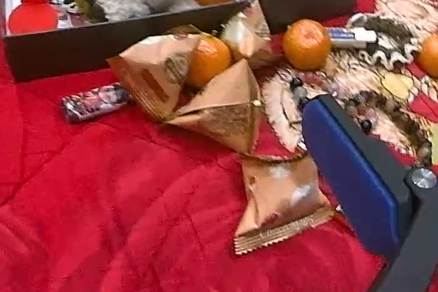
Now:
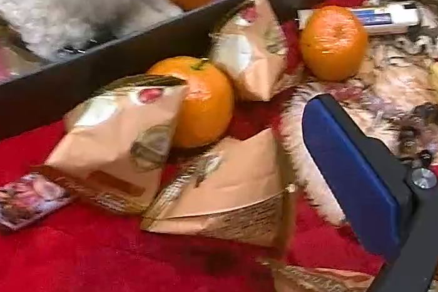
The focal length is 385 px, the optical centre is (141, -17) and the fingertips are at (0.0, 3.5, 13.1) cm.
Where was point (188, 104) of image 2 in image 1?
[200, 54]
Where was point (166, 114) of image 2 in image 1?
[187, 48]
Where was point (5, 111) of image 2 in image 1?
[87, 46]
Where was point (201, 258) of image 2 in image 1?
[197, 152]
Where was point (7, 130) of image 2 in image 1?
[84, 64]
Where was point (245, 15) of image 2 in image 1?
[244, 12]
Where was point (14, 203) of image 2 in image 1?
[83, 102]
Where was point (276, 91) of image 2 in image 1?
[259, 61]
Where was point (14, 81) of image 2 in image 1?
[100, 25]
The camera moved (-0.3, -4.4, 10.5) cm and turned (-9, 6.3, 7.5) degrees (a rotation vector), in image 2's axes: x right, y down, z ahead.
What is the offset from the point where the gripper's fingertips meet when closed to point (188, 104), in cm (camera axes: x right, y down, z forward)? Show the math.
Match in image 1: (200, 54)
Lens distortion: small
Without the rotation = (200, 54) rotated by (9, -6.3, -7.5) degrees = (161, -13)
Parallax in y = -13 - 104 = -117 px
Pixels from centre = -13 - (-17) = 4 px
Depth = (focal length * move down - pixels from centre * move ahead) / parallax = (385 * (-4.4) - 4 * 10.5) / (-117) = (-1694 - 42) / (-117) = -1736 / (-117) = 14.8 cm
Right of the camera ~ 1.9 cm
Down from the camera ~ 4.9 cm
Offset = (right, down, depth) - fingertips = (1.9, 4.9, 14.8) - (0.0, 3.5, 13.1) = (1.9, 1.4, 1.7) cm
If I closed now, would that point be between the fingertips? maybe
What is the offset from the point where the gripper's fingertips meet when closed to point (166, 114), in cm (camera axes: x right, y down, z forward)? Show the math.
Match in image 1: (187, 48)
Lens distortion: small
Without the rotation = (187, 48) rotated by (9, -6.3, -7.5) degrees = (148, -17)
Parallax in y = -17 - 114 = -131 px
Pixels from centre = -17 - (-17) = 0 px
Depth = (focal length * move down - pixels from centre * move ahead) / parallax = (385 * (-4.4) - 0 * 10.5) / (-131) = (-1694 - 0) / (-131) = -1694 / (-131) = 12.9 cm
Right of the camera ~ 0.9 cm
Down from the camera ~ 4.6 cm
Offset = (right, down, depth) - fingertips = (0.9, 4.6, 12.9) - (0.0, 3.5, 13.1) = (0.9, 1.1, -0.2) cm
If I closed now, would that point be between the fingertips? maybe
